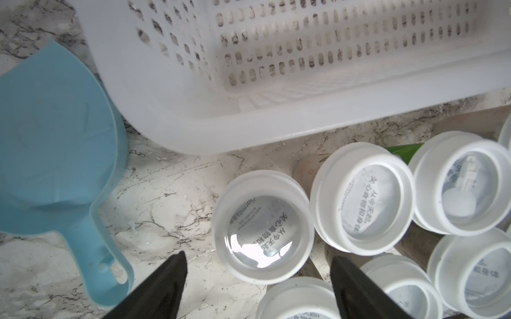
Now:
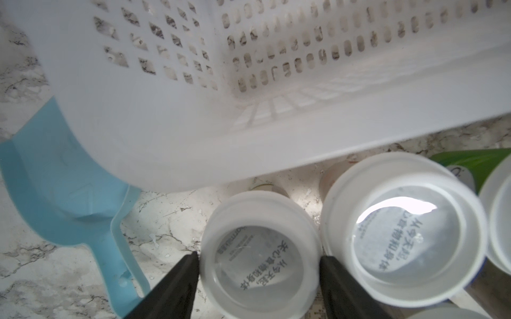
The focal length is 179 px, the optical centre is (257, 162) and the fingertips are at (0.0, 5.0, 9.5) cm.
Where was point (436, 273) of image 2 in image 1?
[387, 229]
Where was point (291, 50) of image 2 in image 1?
[276, 55]
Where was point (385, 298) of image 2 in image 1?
[358, 251]
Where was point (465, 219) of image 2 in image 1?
[403, 188]
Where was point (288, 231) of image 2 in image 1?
[293, 200]
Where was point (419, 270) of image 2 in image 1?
[377, 228]
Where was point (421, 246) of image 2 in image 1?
[378, 211]
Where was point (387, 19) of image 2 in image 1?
[349, 41]
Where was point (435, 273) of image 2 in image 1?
[385, 230]
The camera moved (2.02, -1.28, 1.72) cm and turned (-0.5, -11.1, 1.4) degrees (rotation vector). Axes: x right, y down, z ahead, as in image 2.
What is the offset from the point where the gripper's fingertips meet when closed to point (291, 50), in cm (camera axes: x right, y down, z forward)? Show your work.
Match in image 1: (276, 55)
Lens distortion: small
With the camera's turn undone = (276, 55) rotated by (0.5, 11.1, -1.4) degrees = (310, 48)
Shift in x = 310 − 291 = 19 px
Pixels from centre = 310 − 257 = 53 px
Depth = (focal length × move right − pixels from centre × move ahead) ÷ shift = (179 × 2.02 − 53 × 1.72) ÷ 19 = (361.58 − 91.16) ÷ 19 = 270.42 ÷ 19 = 14.2 cm
Right of the camera ≈ 2.7 cm
Down from the camera ≈ -8.3 cm
Offset = (right, down, depth) − fingertips = (2.7, -8.3, 14.2) − (0.0, 5.0, 9.5) = (2.7, -13.3, 4.7) cm
If I closed now, would that point be between the fingertips? no
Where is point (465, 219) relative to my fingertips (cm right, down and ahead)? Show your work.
Match in image 1: (403, 188)
Lens distortion: small
With the camera's turn undone = (403, 188) rotated by (0.5, 11.1, -1.4) degrees = (473, 187)
Shift in y = 187 − 219 = -32 px
Pixels from centre = 187 − 162 = 25 px
Depth = (focal length × move down − pixels from centre × move ahead) ÷ shift = (179 × (-1.28) − 25 × 1.72) ÷ (-32) = (-229.12 − 43) ÷ (-32) = -272.12 ÷ (-32) = 8.5 cm
Right of the camera ≈ 9.9 cm
Down from the camera ≈ 2.5 cm
Offset = (right, down, depth) − fingertips = (9.9, 2.5, 8.5) − (0.0, 5.0, 9.5) = (9.9, -2.5, -1.0) cm
If I closed now, would that point be between the fingertips? no
